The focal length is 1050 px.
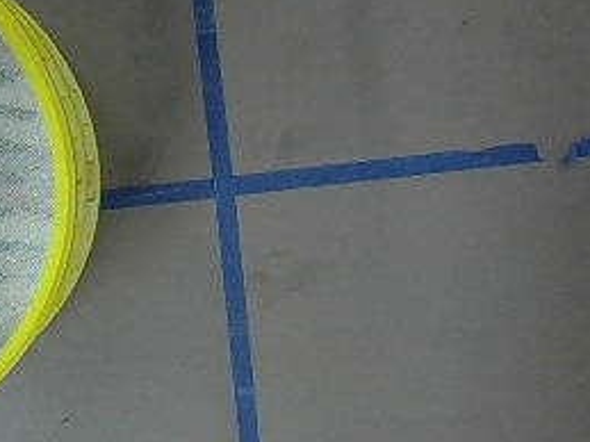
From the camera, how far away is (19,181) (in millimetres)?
427

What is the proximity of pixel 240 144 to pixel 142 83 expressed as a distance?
0.06 meters

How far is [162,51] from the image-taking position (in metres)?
0.52

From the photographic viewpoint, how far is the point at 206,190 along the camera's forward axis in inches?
20.58

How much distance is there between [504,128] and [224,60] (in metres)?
0.14

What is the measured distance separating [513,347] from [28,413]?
0.807ft

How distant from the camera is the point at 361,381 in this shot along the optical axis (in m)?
0.54

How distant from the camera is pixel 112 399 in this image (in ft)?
1.73

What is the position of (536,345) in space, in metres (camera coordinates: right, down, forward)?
(0.118, 0.062, 0.545)

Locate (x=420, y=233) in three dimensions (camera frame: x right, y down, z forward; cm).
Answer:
(6.1, 0.6, 53.5)

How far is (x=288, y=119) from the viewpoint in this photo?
524 mm

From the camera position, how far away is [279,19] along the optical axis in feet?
1.70

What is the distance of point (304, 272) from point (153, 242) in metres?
0.08

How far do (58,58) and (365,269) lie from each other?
0.603 feet

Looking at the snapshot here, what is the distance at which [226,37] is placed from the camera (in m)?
0.52

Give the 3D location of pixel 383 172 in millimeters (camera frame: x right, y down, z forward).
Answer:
(43, -24, 530)

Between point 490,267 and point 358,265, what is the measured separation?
2.56 inches

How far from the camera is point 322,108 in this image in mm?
525
